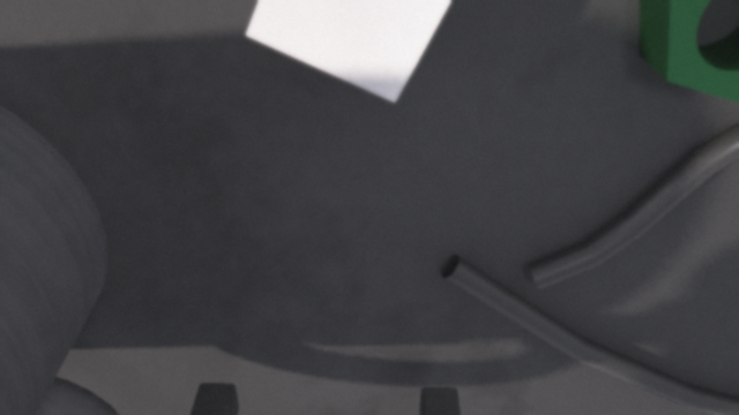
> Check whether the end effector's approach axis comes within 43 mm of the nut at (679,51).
no
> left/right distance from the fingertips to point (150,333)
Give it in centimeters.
left by 4.8
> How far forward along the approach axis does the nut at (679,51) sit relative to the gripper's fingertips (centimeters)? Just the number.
0.9
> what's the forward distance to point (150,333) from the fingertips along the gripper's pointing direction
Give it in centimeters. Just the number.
1.9
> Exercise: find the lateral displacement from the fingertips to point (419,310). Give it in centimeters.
right by 2.2
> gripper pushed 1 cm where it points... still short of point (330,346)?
yes
